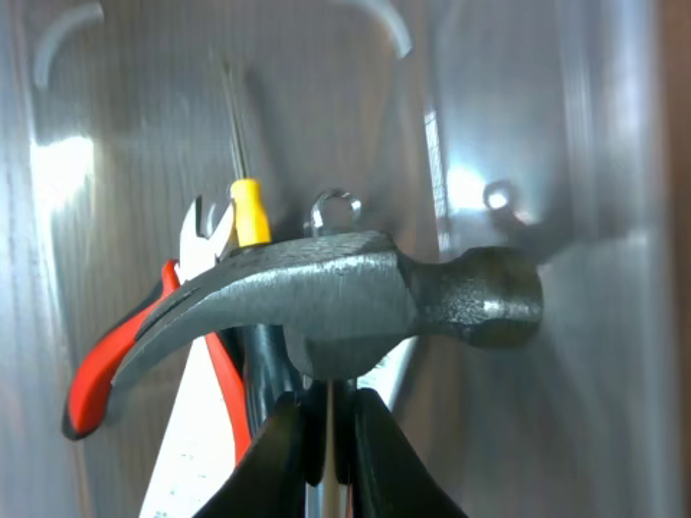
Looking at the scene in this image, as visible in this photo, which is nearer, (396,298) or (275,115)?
(396,298)

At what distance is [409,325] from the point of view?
85 mm

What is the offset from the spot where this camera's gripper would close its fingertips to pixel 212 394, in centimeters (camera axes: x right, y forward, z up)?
(-4.0, 6.4, -1.2)

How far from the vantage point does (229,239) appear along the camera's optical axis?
0.505ft

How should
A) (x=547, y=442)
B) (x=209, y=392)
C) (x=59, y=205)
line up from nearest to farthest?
1. (x=209, y=392)
2. (x=59, y=205)
3. (x=547, y=442)

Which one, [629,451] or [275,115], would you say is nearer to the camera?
[275,115]

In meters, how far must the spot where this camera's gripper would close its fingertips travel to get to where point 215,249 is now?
0.08

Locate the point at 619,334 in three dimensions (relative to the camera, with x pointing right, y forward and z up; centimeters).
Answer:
(12.4, 21.8, -3.4)

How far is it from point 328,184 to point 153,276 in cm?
8.1

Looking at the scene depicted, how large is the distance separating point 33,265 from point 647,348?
268mm

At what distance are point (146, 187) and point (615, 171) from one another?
0.20 metres

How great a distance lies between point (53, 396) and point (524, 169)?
0.22 m

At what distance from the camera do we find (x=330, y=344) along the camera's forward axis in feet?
0.29

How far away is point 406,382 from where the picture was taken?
0.20 metres

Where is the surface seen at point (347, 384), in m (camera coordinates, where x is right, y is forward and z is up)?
(0.000, 0.091, -0.024)

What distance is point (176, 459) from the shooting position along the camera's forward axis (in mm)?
168

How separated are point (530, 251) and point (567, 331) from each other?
4.1 cm

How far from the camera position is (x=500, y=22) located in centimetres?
20.1

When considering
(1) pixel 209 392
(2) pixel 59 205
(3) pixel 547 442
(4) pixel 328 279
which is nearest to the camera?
(4) pixel 328 279

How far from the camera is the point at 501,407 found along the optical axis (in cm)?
21.2

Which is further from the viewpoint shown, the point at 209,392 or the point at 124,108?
the point at 124,108

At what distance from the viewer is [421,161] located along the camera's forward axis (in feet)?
0.65

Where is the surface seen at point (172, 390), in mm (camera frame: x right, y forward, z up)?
(-72, 190, -55)

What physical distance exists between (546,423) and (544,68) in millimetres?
157

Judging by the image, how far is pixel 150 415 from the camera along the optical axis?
18.9 cm

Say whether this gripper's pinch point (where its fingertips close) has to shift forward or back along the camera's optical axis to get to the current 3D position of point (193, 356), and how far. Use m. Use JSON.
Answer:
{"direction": "forward", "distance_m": 0.064}

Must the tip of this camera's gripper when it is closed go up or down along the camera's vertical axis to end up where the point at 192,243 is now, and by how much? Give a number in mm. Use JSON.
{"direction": "up", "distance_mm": 40}
